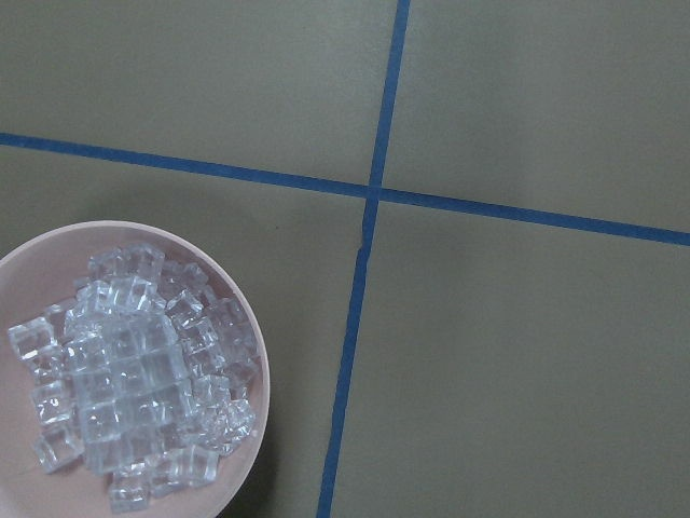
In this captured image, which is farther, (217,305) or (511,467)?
(511,467)

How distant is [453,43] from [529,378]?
274 mm

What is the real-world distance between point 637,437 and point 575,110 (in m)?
0.259

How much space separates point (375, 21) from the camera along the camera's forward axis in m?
0.408

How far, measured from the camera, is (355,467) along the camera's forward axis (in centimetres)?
38.5

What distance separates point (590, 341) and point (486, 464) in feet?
0.408

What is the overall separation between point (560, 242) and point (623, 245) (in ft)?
0.163

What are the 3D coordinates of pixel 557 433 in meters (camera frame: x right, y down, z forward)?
(0.163, 0.135, 0.383)

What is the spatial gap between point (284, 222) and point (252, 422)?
0.502 feet

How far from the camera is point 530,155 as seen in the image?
1.304 feet

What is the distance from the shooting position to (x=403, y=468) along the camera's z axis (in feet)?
1.259

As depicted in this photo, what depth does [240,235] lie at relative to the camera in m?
0.399

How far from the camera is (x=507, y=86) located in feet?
1.318

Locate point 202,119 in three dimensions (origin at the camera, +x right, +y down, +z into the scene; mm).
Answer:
(-118, -113, 407)

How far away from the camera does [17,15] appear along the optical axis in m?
0.417

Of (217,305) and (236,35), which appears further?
(236,35)

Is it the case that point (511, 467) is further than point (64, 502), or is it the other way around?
point (511, 467)

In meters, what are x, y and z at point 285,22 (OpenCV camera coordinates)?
(-0.050, -0.194, 0.411)

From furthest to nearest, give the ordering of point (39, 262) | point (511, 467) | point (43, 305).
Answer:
point (511, 467) > point (43, 305) > point (39, 262)

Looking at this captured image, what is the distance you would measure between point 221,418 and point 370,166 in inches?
8.60

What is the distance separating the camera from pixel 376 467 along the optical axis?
0.384 m

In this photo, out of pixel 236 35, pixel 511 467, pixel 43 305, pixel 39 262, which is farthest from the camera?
pixel 236 35

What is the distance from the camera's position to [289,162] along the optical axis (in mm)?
403
